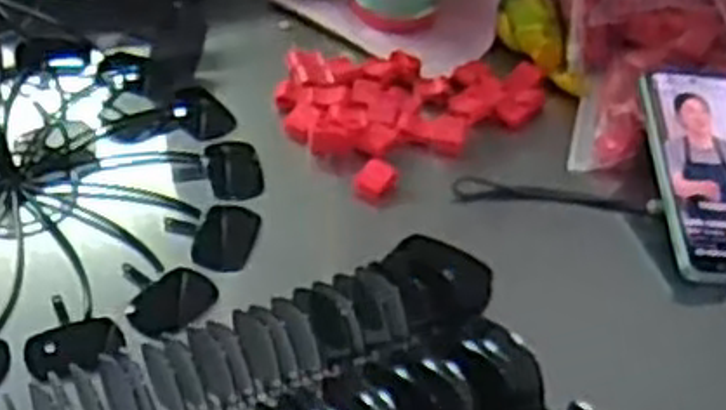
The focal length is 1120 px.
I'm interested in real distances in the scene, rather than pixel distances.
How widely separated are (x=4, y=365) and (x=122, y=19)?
342 mm

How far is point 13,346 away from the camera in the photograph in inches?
25.41

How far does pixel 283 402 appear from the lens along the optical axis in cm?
55.9

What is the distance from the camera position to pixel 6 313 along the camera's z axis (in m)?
0.659

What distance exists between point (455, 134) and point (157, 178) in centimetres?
21.6

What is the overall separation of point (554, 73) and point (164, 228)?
328 millimetres

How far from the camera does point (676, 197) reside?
0.751 meters

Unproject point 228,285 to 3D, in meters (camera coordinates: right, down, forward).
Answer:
(-0.085, 0.051, 0.703)

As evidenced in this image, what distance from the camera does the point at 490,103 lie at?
838 mm

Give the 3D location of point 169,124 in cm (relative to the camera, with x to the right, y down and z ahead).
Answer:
(-14.0, -5.8, 80.3)

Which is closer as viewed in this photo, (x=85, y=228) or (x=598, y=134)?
(x=85, y=228)

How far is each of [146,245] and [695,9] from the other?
43.6 centimetres

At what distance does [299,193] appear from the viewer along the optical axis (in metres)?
0.791

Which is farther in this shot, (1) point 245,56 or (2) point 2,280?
(1) point 245,56

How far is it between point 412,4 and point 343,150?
6.72 inches

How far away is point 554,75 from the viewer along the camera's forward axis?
34.09 inches

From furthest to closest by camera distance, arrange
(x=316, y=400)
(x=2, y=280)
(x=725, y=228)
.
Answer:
(x=725, y=228) > (x=2, y=280) > (x=316, y=400)

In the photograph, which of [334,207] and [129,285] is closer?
[129,285]

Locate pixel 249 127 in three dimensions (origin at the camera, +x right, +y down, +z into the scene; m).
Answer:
(-0.082, -0.056, 0.810)

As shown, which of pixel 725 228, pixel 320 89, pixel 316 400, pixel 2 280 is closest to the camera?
pixel 316 400

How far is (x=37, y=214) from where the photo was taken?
2.361 feet

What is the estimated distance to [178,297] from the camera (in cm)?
78.6

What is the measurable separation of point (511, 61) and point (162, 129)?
27.4cm
